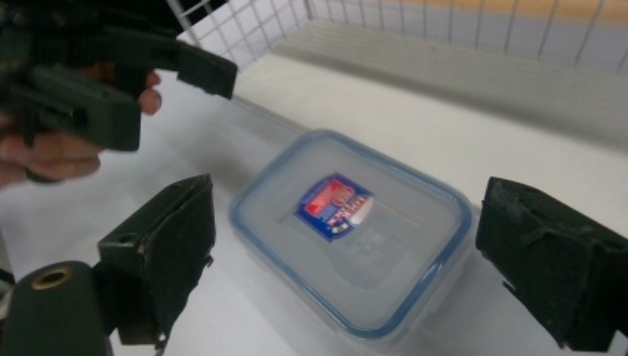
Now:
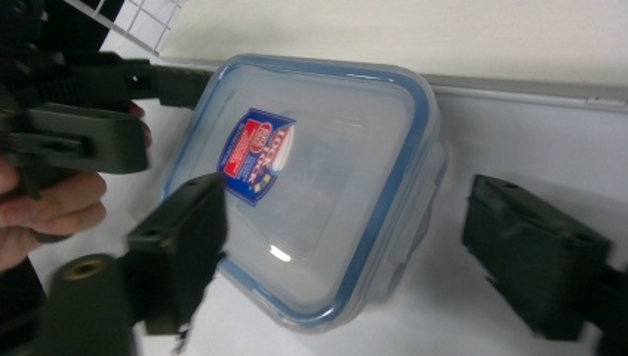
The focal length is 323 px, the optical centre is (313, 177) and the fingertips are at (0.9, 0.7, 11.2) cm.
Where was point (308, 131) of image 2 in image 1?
[382, 206]
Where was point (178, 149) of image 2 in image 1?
[259, 176]
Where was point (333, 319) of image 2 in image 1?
[382, 336]
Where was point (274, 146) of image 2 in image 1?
[354, 206]
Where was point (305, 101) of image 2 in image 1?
[381, 184]
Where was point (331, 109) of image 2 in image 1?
[401, 197]
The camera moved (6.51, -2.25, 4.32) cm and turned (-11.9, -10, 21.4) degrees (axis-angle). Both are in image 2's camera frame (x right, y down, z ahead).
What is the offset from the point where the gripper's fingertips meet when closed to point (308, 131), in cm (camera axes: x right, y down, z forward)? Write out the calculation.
Same point in image 1: (382, 206)
Lens distortion: small
With the camera's turn undone = (382, 206) rotated by (11.9, 10, -21.4) degrees = (437, 100)
Disparity in x = 437 - 308 = 129 px
Pixels from centre = 437 - 313 = 124 px
Depth = (focal length · move right - pixels from centre · move ahead) / disparity = (323 · 6.51 - 124 · 4.32) / 129 = (2102.73 - 535.68) / 129 = 1567.05 / 129 = 12.1 cm
Right of the camera = (x - centre x) · depth / focal length = (308 - 313) · 12.1 / 323 = -0.2 cm
Down from the camera = (y - centre y) · depth / focal length = (131 - 177) · 12.1 / 323 = -1.7 cm
Offset = (right, down, depth) - fingertips = (-0.2, -1.7, 12.1) - (0.9, 0.7, 11.2) = (-1.1, -2.4, 0.9) cm
Between the fingers? no
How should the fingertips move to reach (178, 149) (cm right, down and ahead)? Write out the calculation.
Same point in image 1: (259, 176)
Lens distortion: small
With the camera's turn undone = (259, 176) rotated by (11.9, 10, -21.4) degrees = (305, 119)
Disparity in x = 305 - 178 = 127 px
Pixels from centre = 305 - 313 = -8 px
Depth = (focal length · move right - pixels from centre · move ahead) / disparity = (323 · 6.51 - (-8) · 4.32) / 127 = (2102.73 - (-34.56)) / 127 = 2137.29 / 127 = 16.8 cm
Right of the camera = (x - centre x) · depth / focal length = (178 - 313) · 16.8 / 323 = -7.0 cm
Down from the camera = (y - centre y) · depth / focal length = (149 - 177) · 16.8 / 323 = -1.5 cm
Offset = (right, down, depth) - fingertips = (-7.0, -1.5, 16.8) - (0.9, 0.7, 11.2) = (-7.9, -2.2, 5.6) cm
Between the fingers? no
